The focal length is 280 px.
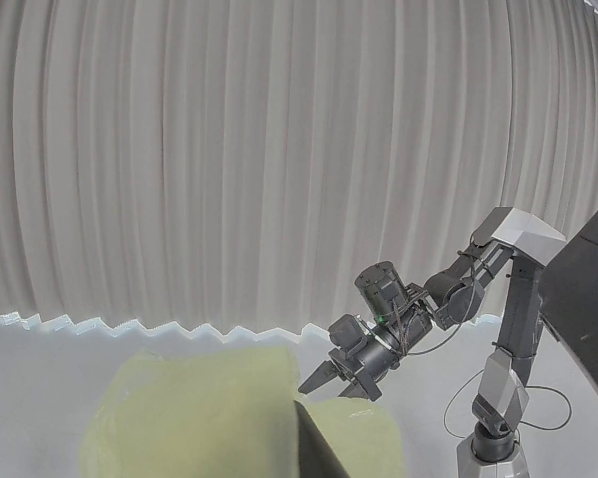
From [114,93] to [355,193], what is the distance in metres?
1.24

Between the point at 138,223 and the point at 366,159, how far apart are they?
1116mm

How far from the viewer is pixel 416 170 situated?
1312mm

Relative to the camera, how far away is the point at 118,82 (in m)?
1.02

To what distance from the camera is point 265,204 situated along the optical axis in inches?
50.12

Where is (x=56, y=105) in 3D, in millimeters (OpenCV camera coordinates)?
(-1123, -663, 952)

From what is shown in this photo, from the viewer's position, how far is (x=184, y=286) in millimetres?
1297

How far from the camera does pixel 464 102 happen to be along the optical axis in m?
1.22

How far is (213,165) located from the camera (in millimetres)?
1188

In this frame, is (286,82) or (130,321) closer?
(286,82)

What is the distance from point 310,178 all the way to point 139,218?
2.691 ft

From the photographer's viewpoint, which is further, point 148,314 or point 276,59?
point 148,314

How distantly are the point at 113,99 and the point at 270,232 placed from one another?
98.9cm

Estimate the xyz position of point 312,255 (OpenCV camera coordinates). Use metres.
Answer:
(0.069, 0.083, 1.395)

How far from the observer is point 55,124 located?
971 mm

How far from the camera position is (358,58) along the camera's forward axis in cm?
112.0

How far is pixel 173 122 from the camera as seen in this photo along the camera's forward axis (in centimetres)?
110.0

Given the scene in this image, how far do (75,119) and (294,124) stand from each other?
1.05m

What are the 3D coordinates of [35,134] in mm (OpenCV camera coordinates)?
(-1270, -550, 965)

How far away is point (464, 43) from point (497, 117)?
0.41 m

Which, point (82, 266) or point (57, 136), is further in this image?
point (82, 266)
